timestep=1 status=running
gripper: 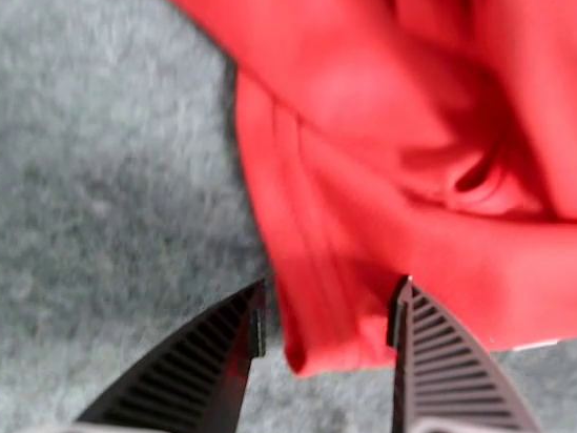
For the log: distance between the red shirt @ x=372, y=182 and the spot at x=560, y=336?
The actual distance between the red shirt @ x=372, y=182 and the spot at x=560, y=336 is close to 0.067 meters.
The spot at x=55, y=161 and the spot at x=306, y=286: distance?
A string stretched from the spot at x=55, y=161 to the spot at x=306, y=286 would measure 0.072 meters.
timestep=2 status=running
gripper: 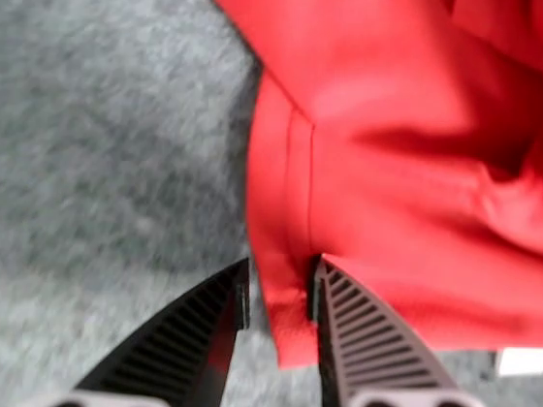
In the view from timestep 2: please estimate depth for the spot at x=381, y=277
The distance from the camera to the spot at x=381, y=277 is 0.124 meters.
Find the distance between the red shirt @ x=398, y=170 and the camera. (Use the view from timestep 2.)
The depth of the red shirt @ x=398, y=170 is 0.121 meters.
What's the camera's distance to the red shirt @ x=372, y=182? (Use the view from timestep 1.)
The distance from the camera to the red shirt @ x=372, y=182 is 0.124 meters.
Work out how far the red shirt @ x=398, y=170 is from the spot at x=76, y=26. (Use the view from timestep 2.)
A string stretched from the red shirt @ x=398, y=170 to the spot at x=76, y=26 would measure 0.092 meters.
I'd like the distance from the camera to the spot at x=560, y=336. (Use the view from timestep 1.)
The range from the camera to the spot at x=560, y=336 is 0.130 meters.
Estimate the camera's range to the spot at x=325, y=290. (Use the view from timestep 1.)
The spot at x=325, y=290 has a depth from the camera of 0.124 meters.
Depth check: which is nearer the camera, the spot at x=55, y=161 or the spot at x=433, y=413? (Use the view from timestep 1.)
In the comparison between the spot at x=55, y=161 and the spot at x=433, y=413, the closer to the camera is the spot at x=433, y=413.
